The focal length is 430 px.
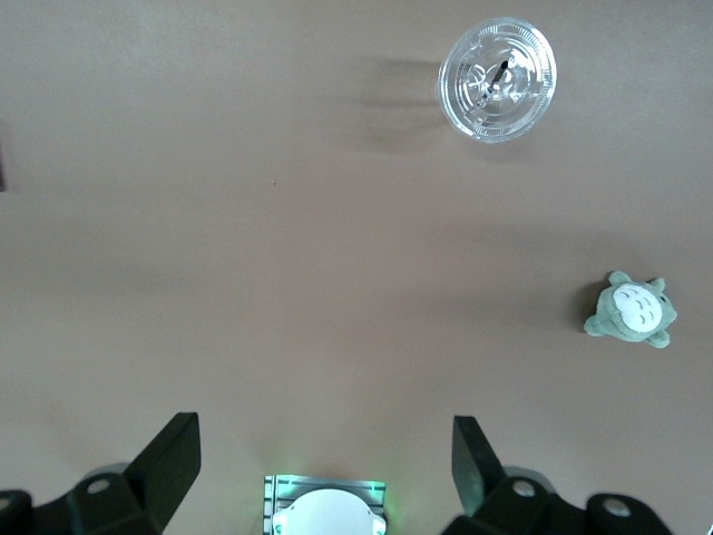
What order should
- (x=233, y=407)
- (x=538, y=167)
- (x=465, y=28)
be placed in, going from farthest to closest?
(x=233, y=407) > (x=538, y=167) > (x=465, y=28)

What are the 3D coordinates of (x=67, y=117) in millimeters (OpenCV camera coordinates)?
(-343, -178, 502)

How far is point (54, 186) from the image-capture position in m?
0.53

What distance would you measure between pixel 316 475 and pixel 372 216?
0.43 m

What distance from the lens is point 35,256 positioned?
0.56 metres

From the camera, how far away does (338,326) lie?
0.60m

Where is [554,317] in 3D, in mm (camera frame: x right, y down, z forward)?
(273, 67, 602)

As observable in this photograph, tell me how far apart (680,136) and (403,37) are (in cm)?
35.8

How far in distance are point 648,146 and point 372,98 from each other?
34.4 centimetres

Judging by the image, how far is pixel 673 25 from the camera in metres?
0.48

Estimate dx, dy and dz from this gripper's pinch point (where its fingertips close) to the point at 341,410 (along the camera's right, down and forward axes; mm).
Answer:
(-16, 153, 485)

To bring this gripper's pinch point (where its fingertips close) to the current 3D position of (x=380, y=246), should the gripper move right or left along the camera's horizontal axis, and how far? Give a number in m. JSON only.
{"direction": "right", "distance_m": 0.038}

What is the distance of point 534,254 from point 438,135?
20.4 cm

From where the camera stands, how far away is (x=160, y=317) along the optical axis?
1.940ft

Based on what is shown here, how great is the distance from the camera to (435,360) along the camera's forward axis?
62.2 centimetres

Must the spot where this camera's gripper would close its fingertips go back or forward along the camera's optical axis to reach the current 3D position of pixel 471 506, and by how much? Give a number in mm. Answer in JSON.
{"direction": "back", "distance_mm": 43}

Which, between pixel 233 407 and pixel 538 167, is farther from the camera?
pixel 233 407

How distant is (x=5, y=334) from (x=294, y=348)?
40.4 centimetres

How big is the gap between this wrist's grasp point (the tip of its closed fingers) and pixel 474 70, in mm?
325

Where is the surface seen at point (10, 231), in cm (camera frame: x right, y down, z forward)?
(-44.6, -4.9, 54.6)

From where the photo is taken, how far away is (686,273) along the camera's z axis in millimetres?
582

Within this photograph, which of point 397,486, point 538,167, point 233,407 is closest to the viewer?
point 538,167

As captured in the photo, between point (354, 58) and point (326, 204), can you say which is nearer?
point (354, 58)

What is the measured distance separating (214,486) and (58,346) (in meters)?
0.32

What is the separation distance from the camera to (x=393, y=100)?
1.649ft

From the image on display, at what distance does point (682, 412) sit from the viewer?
661 millimetres

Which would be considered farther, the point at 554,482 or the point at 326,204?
the point at 554,482
